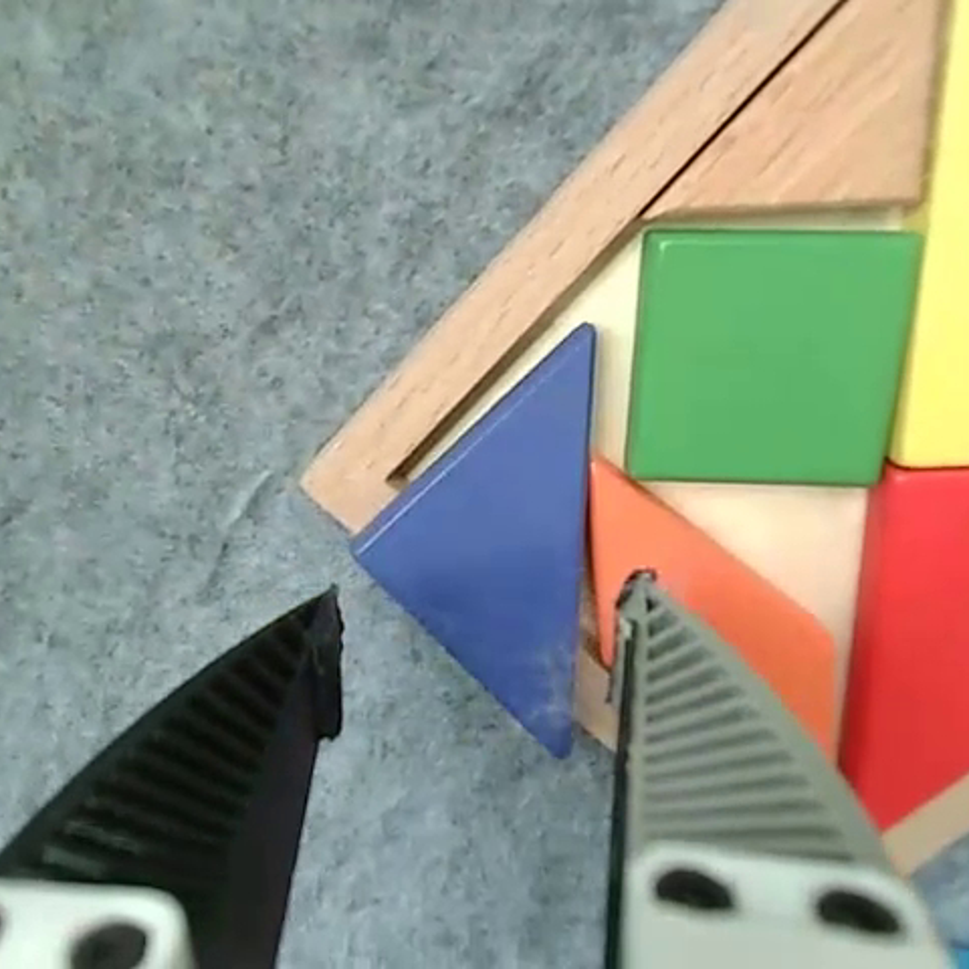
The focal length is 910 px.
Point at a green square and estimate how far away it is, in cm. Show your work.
Location: (772, 334)
Opposite edges: (637, 351), (901, 358)
Span in pixels = sqrt((901 - 637)^2 + (358 - 351)^2) = 264 px
Actual span: about 3.5 cm
Depth = focal length * actual span / span in pixels = 910 * 3.5 / 264 = 12.1 cm
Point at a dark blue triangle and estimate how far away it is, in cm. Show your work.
Location: (477, 550)
Opposite edges: (364, 530), (582, 541)
Span in pixels = sqrt((582 - 364)^2 + (541 - 530)^2) = 218 px
Actual span: about 3.3 cm
Depth = focal length * actual span / span in pixels = 910 * 3.3 / 218 = 13.8 cm
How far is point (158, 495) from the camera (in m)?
0.155
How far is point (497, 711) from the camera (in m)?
0.162
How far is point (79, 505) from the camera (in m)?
0.157
